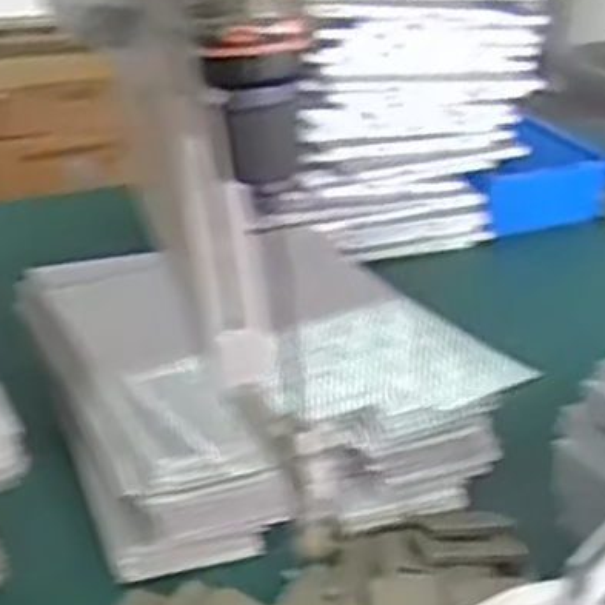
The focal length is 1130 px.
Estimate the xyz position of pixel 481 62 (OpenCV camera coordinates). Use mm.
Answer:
(197, -263, 1251)

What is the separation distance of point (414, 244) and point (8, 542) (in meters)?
0.658

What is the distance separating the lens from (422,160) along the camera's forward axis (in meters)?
1.258

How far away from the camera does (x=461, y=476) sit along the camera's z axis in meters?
0.886

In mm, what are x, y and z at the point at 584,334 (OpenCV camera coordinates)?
(385, 44, 1519)

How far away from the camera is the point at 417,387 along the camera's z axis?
0.851m

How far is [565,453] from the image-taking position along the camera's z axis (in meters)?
0.736

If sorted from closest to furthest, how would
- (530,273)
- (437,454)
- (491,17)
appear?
1. (437,454)
2. (491,17)
3. (530,273)

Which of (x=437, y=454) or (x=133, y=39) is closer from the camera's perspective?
(x=133, y=39)

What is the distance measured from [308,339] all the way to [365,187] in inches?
13.10

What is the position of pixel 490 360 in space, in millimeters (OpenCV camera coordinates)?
(149, 46, 882)

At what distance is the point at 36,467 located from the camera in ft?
3.035

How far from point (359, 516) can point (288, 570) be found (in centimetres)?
7.8

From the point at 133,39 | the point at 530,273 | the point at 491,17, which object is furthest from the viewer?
the point at 530,273

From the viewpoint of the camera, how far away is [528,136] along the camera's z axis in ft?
4.896

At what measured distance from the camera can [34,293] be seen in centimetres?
98.1

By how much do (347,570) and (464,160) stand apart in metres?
0.630

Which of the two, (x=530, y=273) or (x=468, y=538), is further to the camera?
(x=530, y=273)

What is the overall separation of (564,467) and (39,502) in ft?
1.325

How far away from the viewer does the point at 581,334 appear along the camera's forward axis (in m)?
1.521

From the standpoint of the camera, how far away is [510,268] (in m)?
1.540

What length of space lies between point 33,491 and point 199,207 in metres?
0.554
